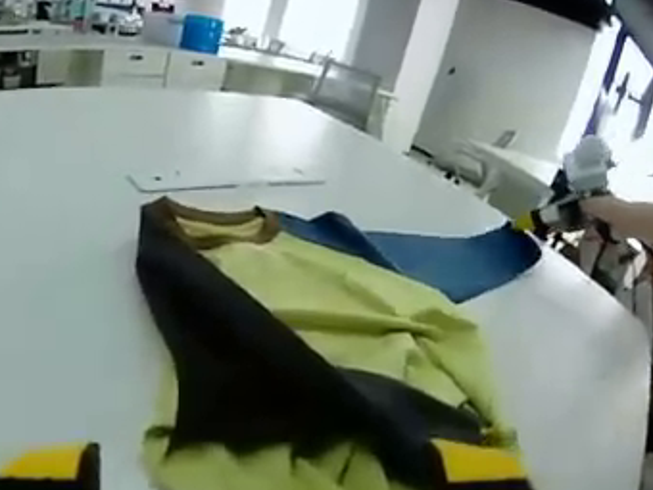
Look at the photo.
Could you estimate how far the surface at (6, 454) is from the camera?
132 mm

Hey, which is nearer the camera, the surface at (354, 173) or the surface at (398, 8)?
The surface at (354, 173)

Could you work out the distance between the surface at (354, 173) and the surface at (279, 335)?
517 mm

